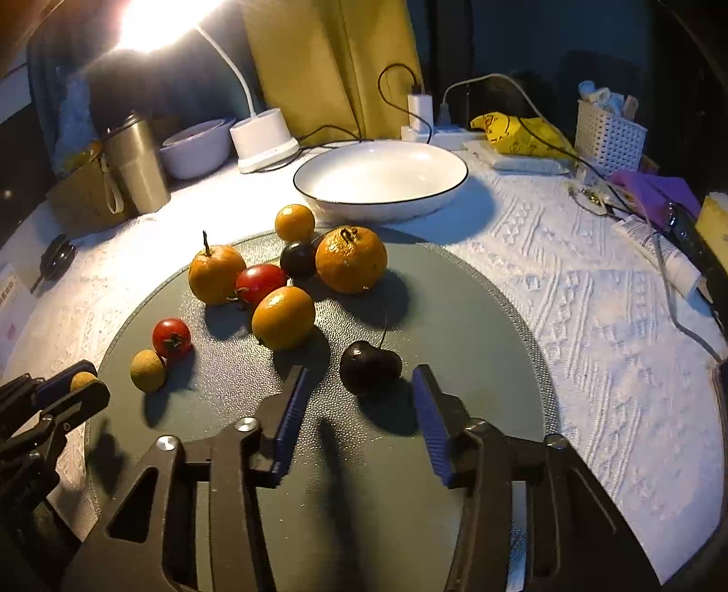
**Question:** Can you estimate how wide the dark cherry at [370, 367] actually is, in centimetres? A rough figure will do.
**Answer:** 3 centimetres

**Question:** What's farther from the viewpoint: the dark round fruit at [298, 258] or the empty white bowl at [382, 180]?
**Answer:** The empty white bowl

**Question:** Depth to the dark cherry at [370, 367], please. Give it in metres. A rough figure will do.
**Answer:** 0.12 metres

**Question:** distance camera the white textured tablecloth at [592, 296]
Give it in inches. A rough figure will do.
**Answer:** 6 inches

